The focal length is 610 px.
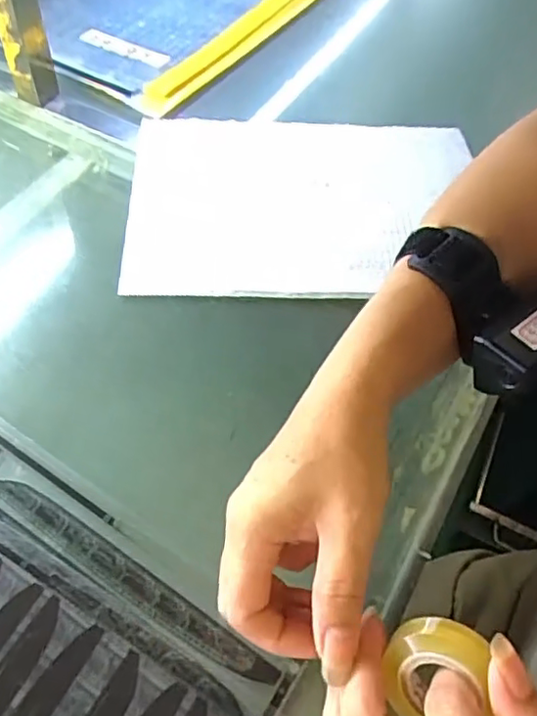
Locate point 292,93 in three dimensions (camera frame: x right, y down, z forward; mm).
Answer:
(44, -479, 1097)

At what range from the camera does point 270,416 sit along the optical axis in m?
0.408

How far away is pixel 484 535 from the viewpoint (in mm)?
982

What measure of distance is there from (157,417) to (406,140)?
0.364 meters

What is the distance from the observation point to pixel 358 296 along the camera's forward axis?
471 millimetres

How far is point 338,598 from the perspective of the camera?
25.7cm

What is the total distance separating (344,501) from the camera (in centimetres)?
26.2

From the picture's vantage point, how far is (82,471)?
1.237 ft

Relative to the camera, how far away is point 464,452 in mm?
414

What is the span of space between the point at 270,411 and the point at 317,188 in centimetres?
23.7

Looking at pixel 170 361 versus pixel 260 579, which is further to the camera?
pixel 170 361

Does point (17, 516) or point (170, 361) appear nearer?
point (17, 516)

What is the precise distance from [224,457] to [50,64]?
44.2 cm

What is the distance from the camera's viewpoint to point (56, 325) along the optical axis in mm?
435

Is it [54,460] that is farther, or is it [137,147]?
[137,147]

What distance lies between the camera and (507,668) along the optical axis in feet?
0.769

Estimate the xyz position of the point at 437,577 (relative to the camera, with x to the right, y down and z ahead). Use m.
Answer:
(0.134, 0.174, 0.491)

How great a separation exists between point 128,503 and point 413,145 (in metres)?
0.415

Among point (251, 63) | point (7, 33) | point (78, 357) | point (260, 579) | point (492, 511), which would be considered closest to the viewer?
point (260, 579)

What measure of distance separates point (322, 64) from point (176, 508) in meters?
0.915

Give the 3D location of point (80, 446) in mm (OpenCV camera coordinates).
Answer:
(-120, 56, 385)

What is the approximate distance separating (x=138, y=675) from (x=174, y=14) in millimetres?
675

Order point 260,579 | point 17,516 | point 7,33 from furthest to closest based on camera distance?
point 7,33
point 17,516
point 260,579
